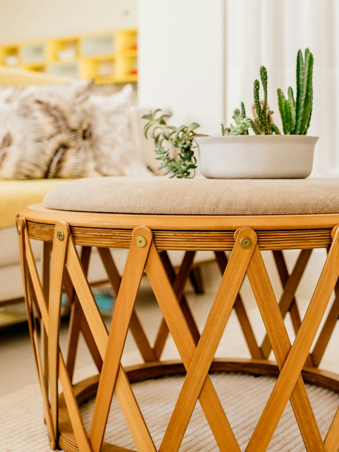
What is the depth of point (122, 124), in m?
2.529
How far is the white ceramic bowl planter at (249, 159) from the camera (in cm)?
108.4
